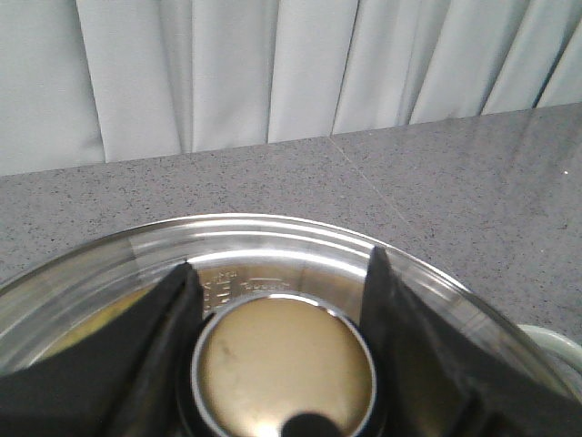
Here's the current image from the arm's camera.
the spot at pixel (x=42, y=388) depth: 6.4 cm
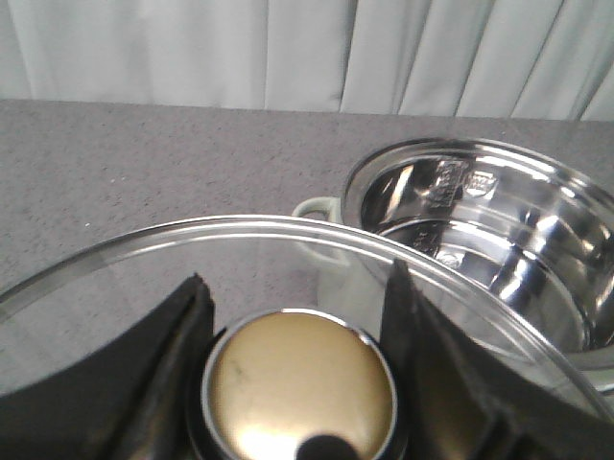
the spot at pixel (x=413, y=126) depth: 71.4 cm
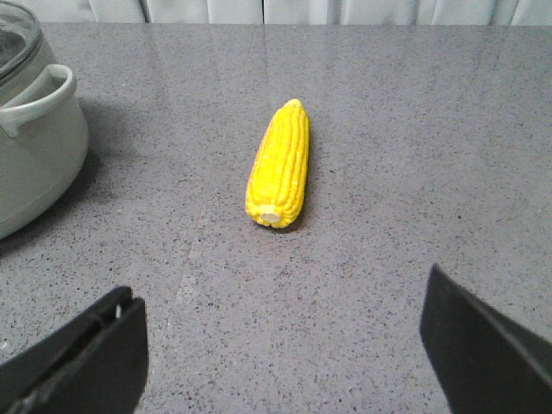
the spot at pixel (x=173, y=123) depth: 50.7 cm
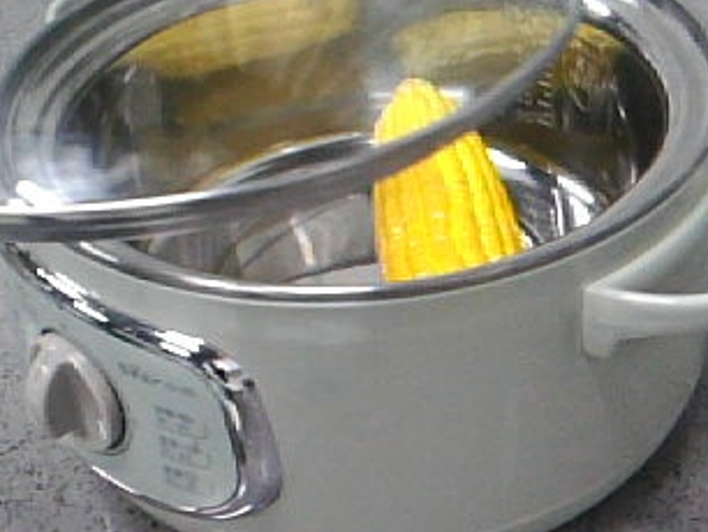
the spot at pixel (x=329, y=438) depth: 31.4 cm
